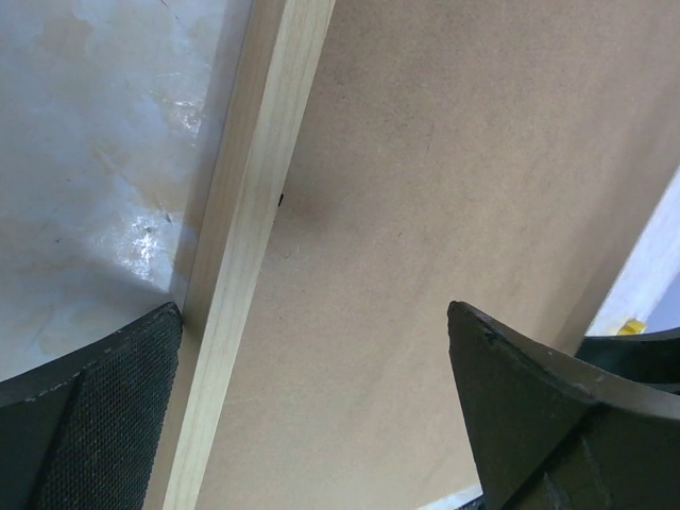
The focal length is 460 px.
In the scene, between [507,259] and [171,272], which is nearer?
[171,272]

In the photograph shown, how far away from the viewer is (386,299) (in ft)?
0.710

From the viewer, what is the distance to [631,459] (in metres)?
0.065

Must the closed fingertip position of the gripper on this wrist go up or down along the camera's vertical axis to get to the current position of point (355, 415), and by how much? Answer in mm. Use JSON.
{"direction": "down", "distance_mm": 67}

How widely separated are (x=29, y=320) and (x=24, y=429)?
6.3cm

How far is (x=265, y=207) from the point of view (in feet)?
0.437

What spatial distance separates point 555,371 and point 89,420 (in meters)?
0.091

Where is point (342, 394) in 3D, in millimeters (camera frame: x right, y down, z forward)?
(1, 70, 230)

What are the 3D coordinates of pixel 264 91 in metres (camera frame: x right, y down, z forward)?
(-0.020, -0.042, 0.118)

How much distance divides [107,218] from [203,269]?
0.103ft

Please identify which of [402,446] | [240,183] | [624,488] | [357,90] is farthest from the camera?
[402,446]

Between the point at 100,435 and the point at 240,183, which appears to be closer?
the point at 100,435

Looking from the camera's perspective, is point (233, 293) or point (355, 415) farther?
point (355, 415)

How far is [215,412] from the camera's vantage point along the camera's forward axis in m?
0.158

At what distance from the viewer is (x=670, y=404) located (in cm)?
7.2

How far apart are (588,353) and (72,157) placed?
379 millimetres

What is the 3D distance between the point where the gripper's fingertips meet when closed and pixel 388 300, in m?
0.077

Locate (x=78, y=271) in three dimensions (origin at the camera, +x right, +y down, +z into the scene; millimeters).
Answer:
(-71, 4, 120)

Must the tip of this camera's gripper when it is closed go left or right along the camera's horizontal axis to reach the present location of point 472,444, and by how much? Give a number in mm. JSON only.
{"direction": "right", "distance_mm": 45}

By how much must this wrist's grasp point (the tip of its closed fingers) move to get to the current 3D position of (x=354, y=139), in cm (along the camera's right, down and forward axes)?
(1.3, -5.9, 1.0)

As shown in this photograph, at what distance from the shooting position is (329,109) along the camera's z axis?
147mm

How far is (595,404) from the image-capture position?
0.073 m

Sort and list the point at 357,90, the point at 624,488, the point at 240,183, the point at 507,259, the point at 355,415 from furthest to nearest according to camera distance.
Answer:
the point at 507,259 > the point at 355,415 > the point at 357,90 > the point at 240,183 > the point at 624,488

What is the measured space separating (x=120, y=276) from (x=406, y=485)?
29.7 cm

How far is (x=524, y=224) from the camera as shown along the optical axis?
28.1 centimetres

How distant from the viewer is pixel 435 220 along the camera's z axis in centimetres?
21.5
